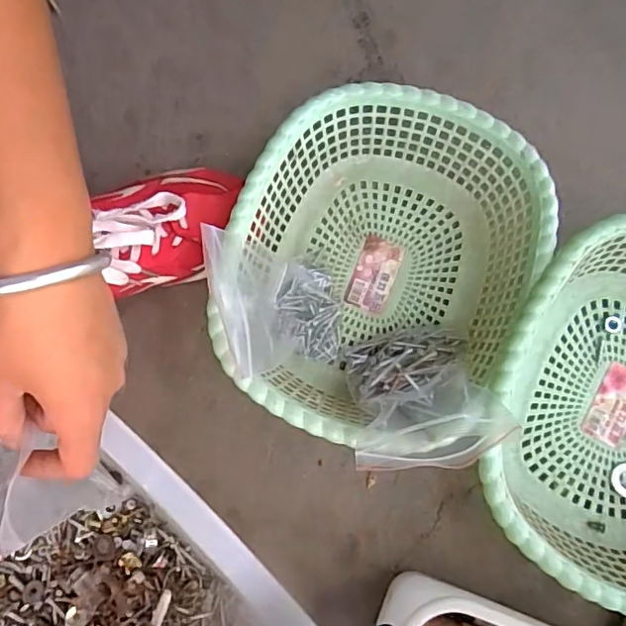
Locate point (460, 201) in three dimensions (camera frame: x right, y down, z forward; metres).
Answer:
(0.129, -0.098, 0.483)

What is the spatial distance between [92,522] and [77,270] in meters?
0.267

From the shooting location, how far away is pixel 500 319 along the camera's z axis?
1.384 ft

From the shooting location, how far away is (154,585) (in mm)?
423

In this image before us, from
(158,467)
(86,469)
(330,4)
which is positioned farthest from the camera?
(330,4)

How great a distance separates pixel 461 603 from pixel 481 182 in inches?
12.55

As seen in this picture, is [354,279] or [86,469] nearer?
[86,469]

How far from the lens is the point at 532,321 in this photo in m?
0.384

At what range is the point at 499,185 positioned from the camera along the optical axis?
1.473 ft

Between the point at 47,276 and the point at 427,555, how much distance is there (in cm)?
35.1

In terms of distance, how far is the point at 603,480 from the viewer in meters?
0.442

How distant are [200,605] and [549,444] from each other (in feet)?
0.984

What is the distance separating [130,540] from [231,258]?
0.232 m

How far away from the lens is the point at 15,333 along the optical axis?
0.804 feet

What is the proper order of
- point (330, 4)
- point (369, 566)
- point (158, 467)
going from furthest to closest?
point (330, 4) > point (369, 566) > point (158, 467)

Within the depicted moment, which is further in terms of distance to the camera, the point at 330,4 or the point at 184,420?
the point at 330,4

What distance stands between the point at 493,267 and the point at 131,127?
349mm

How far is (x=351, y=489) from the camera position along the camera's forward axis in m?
0.446

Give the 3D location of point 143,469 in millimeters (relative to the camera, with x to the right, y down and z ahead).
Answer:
(-108, 99, 350)

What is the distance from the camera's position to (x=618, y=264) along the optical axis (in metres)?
0.444

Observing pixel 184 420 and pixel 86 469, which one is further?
pixel 184 420

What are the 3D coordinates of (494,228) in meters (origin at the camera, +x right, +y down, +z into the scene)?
(0.152, -0.071, 0.462)

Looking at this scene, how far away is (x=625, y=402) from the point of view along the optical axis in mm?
448
